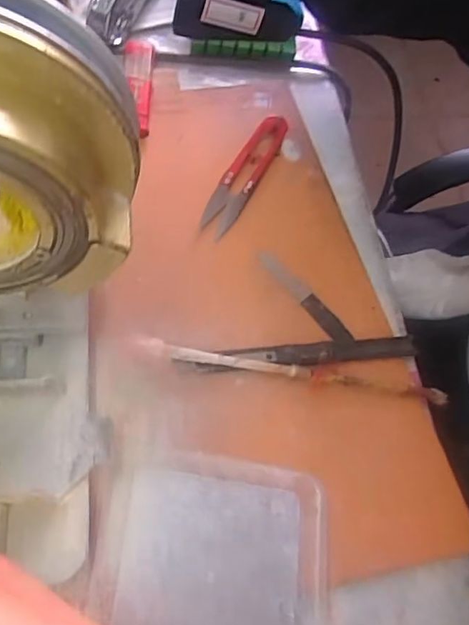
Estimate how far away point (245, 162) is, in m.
0.354
